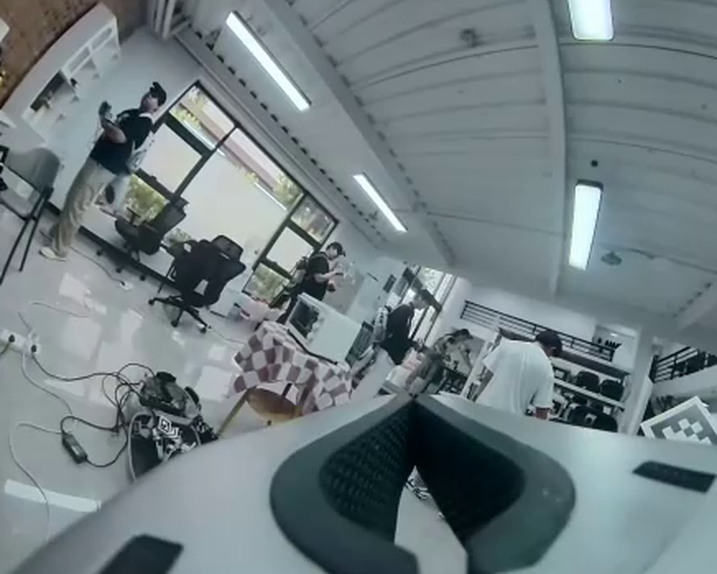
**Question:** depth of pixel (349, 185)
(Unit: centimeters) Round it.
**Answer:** 422

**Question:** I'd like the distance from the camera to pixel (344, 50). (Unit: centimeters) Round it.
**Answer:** 176

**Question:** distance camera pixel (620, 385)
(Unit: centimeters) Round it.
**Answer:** 189

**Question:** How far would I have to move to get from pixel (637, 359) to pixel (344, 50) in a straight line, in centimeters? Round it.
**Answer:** 493

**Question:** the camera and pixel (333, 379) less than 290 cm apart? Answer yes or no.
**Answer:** Yes.

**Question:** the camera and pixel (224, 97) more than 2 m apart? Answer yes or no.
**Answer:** Yes.

